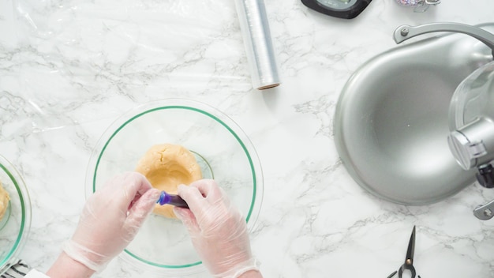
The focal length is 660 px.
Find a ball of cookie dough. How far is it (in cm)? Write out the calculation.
Pixel: (169, 170)
Edge pixels: (165, 216), (170, 144)
Span in pixels = √((170 − 165)² + (216 − 144)²) = 72 px
Real span ≈ 11.0 cm
Depth = focal length × real span / span in pixels = 660 × 11.0 / 72 = 100.8 cm
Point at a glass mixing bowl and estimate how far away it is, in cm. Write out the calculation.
Pixel: (209, 154)
Edge pixels: (165, 274), (188, 100)
Span in pixels = √((188 − 165)² + (274 − 100)²) = 176 px
Real span ≈ 27.5 cm
Depth = focal length × real span / span in pixels = 660 × 27.5 / 176 = 103.1 cm
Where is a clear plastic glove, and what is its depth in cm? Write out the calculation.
Pixel: (111, 219)
Edge pixels: (78, 261), (145, 178)
Span in pixels = √((145 − 78)² + (261 − 178)²) = 107 px
Real span ≈ 14.9 cm
Depth = focal length × real span / span in pixels = 660 × 14.9 / 107 = 91.9 cm
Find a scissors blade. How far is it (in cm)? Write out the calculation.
Pixel: (410, 249)
Edge pixels: (409, 264), (414, 226)
Span in pixels = √((414 − 409)² + (264 − 226)²) = 38 px
Real span ≈ 6.3 cm
Depth = focal length × real span / span in pixels = 660 × 6.3 / 38 = 109.4 cm
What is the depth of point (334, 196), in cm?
107.9
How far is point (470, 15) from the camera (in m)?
1.084
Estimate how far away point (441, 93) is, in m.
1.068
